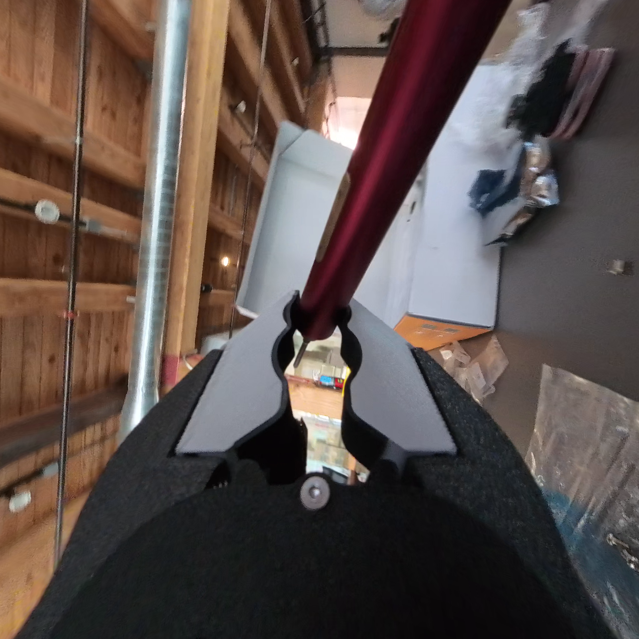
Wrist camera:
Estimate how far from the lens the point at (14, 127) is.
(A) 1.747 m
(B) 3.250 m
A
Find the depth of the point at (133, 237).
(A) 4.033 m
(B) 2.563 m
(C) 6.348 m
B
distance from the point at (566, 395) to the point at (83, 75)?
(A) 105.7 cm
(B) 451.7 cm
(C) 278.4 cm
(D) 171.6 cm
C
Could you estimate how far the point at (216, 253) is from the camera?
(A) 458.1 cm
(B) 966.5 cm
A
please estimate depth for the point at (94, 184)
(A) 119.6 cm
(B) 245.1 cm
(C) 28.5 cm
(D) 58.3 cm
B
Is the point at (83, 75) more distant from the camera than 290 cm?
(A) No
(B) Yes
A
